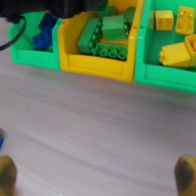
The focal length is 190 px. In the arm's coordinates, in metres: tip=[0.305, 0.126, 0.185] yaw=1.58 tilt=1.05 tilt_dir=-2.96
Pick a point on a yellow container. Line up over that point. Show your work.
Yellow container: pixel (99, 64)
Where the gripper would land: (134, 174)
Error right in the image ≈ -0.035 m
Error up in the image ≈ 0.154 m
Image right, in the arm's axes = (cos(yaw), sin(yaw)) = (cos(1.58), sin(1.58)) = (-0.009, 1.000)
Image up, in the arm's axes = (-sin(yaw), cos(yaw)) = (-1.000, -0.009)
Move = error right * image right + error up * image up = -0.035 * (-0.009, 1.000) + 0.154 * (-1.000, -0.009) = (-0.154, -0.036) m
New position = tip + move = (0.305, 0.126) + (-0.154, -0.036) = (0.151, 0.090) m
Length of the move = sqrt((-0.154)^2 + (-0.036)^2) = 0.158 m
Lined up to begin with (within 0.02 m)? 0.158 >= 0.02, so no
